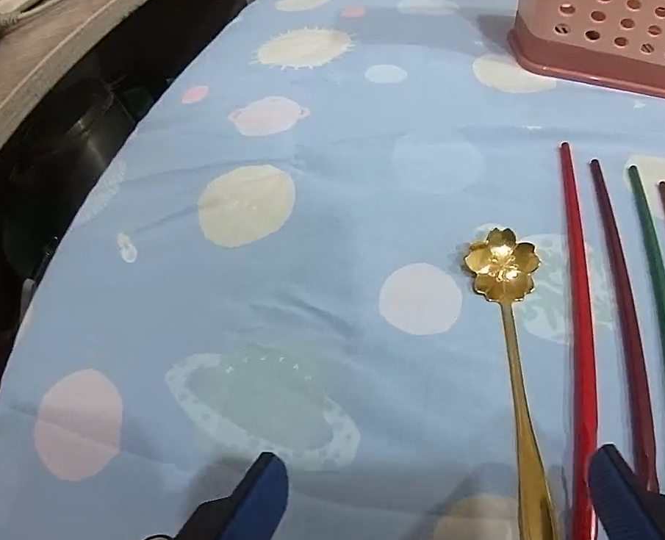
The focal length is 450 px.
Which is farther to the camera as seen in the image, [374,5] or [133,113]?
[133,113]

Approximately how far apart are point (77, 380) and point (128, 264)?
0.055 meters

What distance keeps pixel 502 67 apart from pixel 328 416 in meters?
0.225

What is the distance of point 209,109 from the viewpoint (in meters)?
0.246

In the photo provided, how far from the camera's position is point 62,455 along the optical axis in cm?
14.3

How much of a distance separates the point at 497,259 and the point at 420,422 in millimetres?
65

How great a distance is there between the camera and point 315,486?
0.419 ft

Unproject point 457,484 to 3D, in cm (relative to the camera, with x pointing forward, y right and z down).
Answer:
(12.1, 3.6, 6.5)

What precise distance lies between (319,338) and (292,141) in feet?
0.353

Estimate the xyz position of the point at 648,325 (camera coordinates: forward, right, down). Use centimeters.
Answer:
(14.0, 11.8, 1.8)

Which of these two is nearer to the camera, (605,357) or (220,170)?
(605,357)

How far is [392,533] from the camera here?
11.6 centimetres

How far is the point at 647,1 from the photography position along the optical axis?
0.178m

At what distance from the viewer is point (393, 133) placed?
212 mm

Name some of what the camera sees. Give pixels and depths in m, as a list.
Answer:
- gold flower spoon (511, 323): 0.149 m
- blue spotted cloth (301, 308): 0.164 m

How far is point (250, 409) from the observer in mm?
145

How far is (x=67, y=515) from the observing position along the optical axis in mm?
130

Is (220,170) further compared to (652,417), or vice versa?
(220,170)
